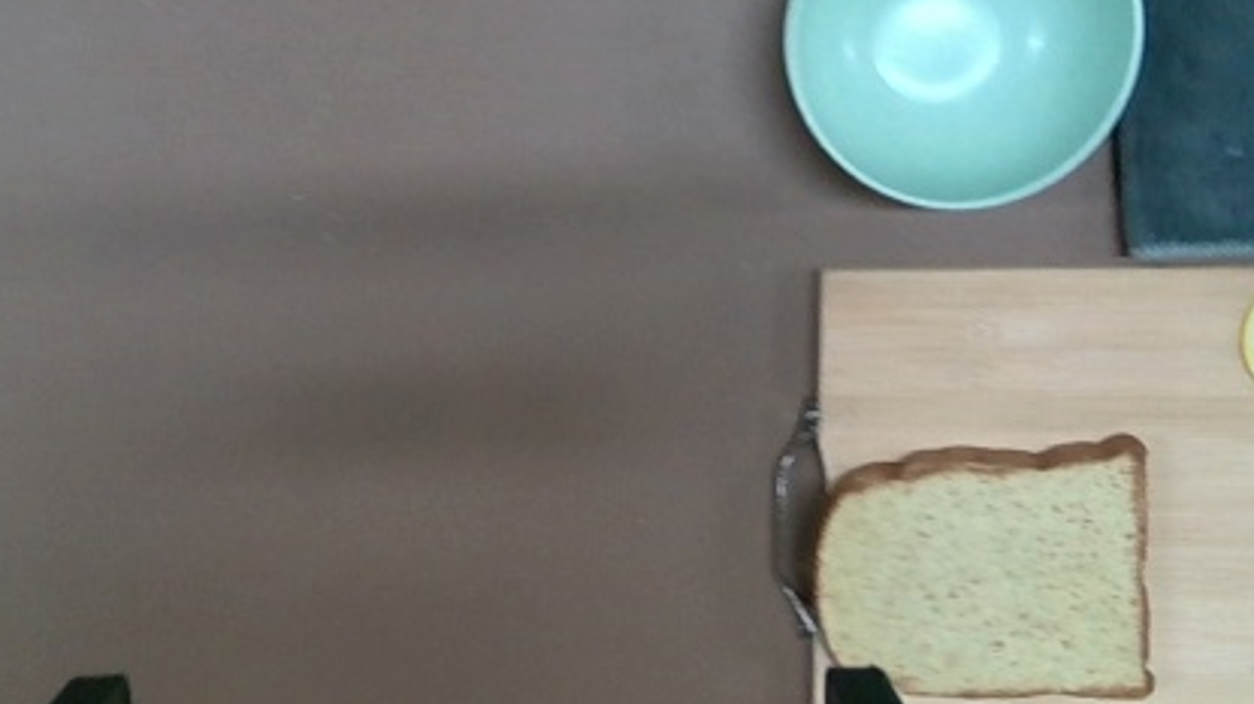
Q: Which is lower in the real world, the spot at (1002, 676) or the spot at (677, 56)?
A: The spot at (677, 56)
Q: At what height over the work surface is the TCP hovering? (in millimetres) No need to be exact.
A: Approx. 374mm
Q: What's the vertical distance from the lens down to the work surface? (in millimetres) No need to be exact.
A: Approx. 524mm
